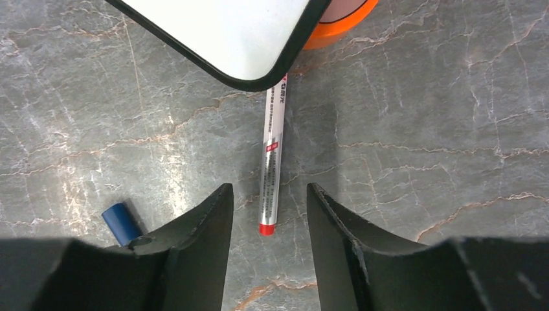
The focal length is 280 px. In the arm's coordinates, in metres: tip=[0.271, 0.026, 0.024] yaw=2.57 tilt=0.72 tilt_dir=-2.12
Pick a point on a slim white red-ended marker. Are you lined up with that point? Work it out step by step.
Slim white red-ended marker: pixel (275, 105)
Where the gripper would land, going straight down: (271, 183)
Offset right in the image ≈ 0.002 m
Offset up in the image ≈ 0.044 m
Image right, in the arm's axes = (cos(yaw), sin(yaw)) = (cos(2.57), sin(2.57)) = (-0.841, 0.541)
Image up, in the arm's axes = (-sin(yaw), cos(yaw)) = (-0.541, -0.841)
Move = offset right × image right + offset up × image up = 0.002 × (-0.841, 0.541) + 0.044 × (-0.541, -0.841) = (-0.025, -0.036) m
New position = tip + move = (0.271, 0.026) + (-0.025, -0.036) = (0.246, -0.010) m
Length of the move = √((-0.025)² + (-0.036)²) = 0.044 m
Lined up (within 0.02 m)? 0.044 ≥ 0.02, so no
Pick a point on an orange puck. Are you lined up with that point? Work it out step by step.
Orange puck: pixel (346, 12)
Where the gripper would land, going straight down: (271, 183)
Offset right in the image ≈ 0.032 m
Offset up in the image ≈ 0.082 m
Image right, in the arm's axes = (cos(yaw), sin(yaw)) = (cos(2.57), sin(2.57)) = (-0.841, 0.541)
Image up, in the arm's axes = (-sin(yaw), cos(yaw)) = (-0.541, -0.841)
Move = offset right × image right + offset up × image up = 0.032 × (-0.841, 0.541) + 0.082 × (-0.541, -0.841) = (-0.071, -0.052) m
New position = tip + move = (0.271, 0.026) + (-0.071, -0.052) = (0.200, -0.026) m
Length of the move = √((-0.071)² + (-0.052)²) = 0.088 m
Lined up (within 0.02 m)? 0.088 ≥ 0.02, so no
